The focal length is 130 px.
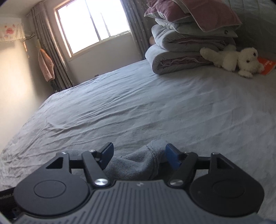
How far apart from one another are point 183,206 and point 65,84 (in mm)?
2675

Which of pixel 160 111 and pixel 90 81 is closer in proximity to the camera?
pixel 160 111

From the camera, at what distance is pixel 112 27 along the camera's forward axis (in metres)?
2.027

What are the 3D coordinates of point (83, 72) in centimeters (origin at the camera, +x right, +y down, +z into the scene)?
(-108.8, -81.2, 226.1)

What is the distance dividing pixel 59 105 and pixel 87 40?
183.9 cm

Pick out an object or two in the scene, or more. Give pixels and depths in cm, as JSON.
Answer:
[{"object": "white plush toy", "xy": [238, 60], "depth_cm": 39.9}, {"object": "folded quilts", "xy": [181, 52], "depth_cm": 60.6}]

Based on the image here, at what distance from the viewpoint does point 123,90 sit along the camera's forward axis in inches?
25.41

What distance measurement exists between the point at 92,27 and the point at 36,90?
158.4cm

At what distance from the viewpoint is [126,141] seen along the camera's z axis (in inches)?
12.38

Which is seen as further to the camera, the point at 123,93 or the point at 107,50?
the point at 107,50

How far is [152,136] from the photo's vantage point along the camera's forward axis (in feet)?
0.982

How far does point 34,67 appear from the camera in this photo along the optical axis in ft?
5.613

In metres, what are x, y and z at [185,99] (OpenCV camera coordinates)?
(0.148, -0.047, 0.387)

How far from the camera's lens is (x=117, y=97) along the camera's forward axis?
1.893 feet

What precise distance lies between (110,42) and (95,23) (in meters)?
0.568

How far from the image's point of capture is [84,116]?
0.527 m

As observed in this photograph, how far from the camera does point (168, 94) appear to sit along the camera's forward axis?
45.3cm

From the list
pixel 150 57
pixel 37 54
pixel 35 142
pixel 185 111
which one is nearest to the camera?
pixel 185 111
